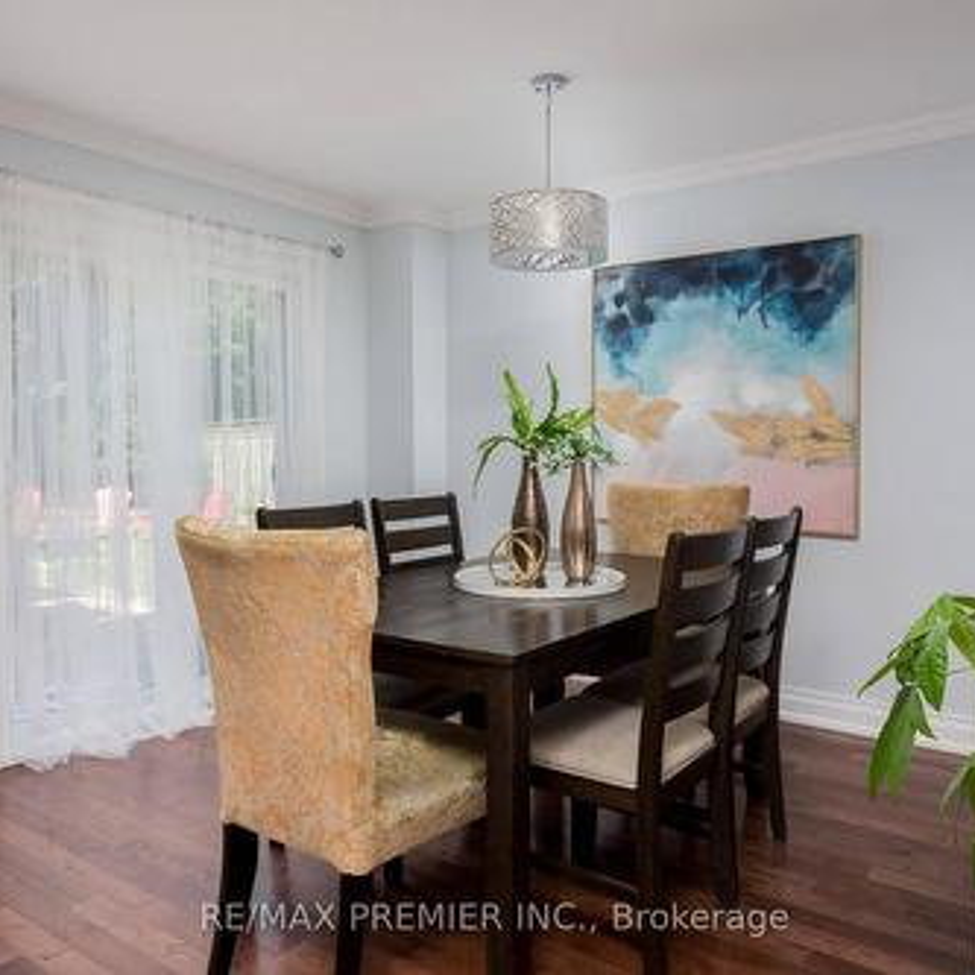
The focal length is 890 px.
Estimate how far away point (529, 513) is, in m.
2.564
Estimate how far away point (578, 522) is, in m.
2.559
